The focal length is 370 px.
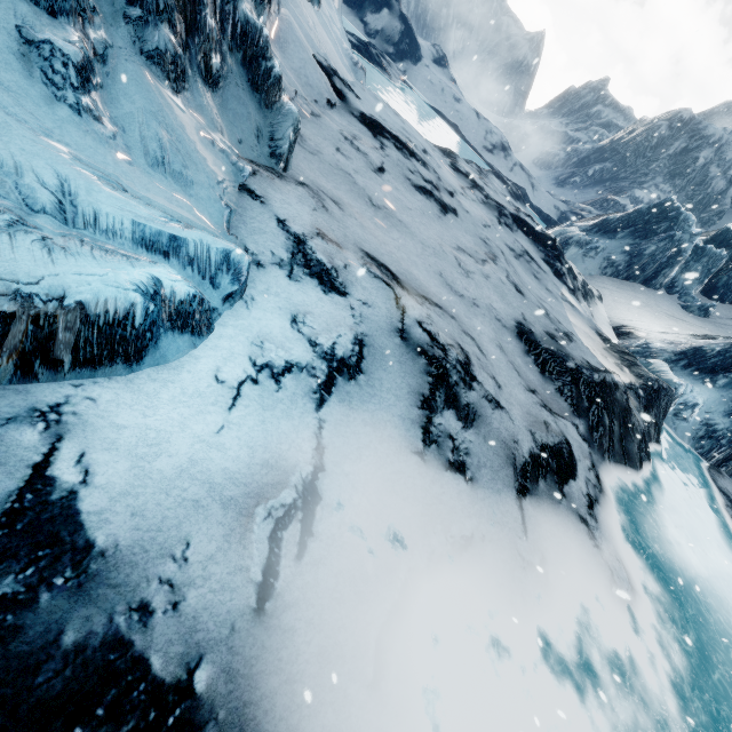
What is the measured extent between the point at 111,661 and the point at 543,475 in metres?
6.23

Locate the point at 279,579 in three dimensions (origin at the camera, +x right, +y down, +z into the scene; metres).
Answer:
(-0.69, 1.72, 2.94)

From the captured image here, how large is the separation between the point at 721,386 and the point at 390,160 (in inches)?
760

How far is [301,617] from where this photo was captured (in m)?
2.90

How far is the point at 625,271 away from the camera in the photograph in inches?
1047

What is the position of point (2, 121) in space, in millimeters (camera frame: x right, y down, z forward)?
(-2791, -1876, 2812)

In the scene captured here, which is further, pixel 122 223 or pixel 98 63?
pixel 98 63

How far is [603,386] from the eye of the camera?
9836 mm

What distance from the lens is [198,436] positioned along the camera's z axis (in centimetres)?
312

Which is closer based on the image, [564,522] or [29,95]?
[29,95]

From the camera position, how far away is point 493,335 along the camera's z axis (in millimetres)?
8828

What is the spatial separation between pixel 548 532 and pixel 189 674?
5317 mm

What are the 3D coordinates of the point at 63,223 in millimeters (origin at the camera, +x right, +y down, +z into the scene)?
(-2388, -1124, 2889)

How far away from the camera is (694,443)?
16.7 m

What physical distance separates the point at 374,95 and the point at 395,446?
1815 centimetres

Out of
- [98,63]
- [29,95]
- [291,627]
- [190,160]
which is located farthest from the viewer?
[190,160]

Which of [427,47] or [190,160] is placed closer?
[190,160]

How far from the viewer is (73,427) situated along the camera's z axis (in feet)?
8.39

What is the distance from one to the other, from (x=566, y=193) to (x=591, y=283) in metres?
45.6

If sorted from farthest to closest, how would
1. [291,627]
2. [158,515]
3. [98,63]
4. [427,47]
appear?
[427,47] > [98,63] > [291,627] > [158,515]

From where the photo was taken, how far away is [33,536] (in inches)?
81.1

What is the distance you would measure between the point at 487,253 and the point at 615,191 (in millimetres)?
60980

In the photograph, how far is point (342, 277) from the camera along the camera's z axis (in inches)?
220
